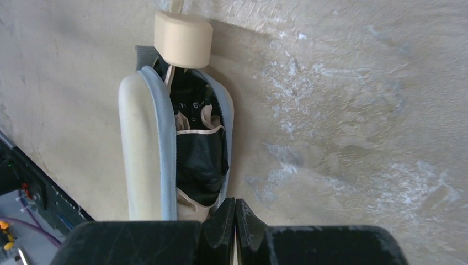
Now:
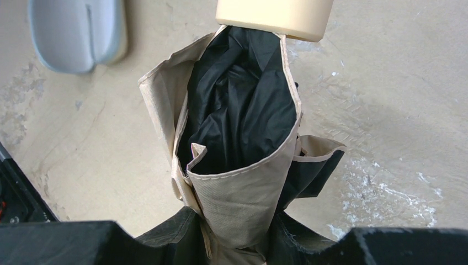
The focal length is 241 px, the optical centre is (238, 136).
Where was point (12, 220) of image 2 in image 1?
[34, 196]
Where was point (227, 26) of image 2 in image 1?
moved
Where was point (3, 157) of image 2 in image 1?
[10, 146]
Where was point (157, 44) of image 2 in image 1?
out of view
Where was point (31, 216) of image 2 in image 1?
[47, 191]
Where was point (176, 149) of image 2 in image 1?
moved
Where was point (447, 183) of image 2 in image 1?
[417, 28]
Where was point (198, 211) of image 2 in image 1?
on the gripper
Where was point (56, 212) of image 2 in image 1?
[58, 183]
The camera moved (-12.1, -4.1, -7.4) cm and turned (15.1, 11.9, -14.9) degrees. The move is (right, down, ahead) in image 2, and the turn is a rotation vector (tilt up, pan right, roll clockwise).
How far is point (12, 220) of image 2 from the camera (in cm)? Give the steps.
Same point in image 1: (34, 196)
Lens distortion: small
With the camera's turn undone = (34, 196) rotated by (-15.1, -11.9, 14.9) degrees = (-121, 210)
Disparity in x = -121 − 12 = -133 px
Pixels from centre = -121 − 238 = -359 px
Depth = (focal length × move right − pixels from centre × move ahead) ÷ disparity = (241 × (-12.1) − (-359) × (-7.4)) ÷ (-133) = (-2916.1 − 2656.6) ÷ (-133) = -5572.7 ÷ (-133) = 41.9 cm
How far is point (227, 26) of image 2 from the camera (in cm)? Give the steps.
Same point in image 1: it moved, so can't triangulate
Depth by eye ≈ 10.8 cm
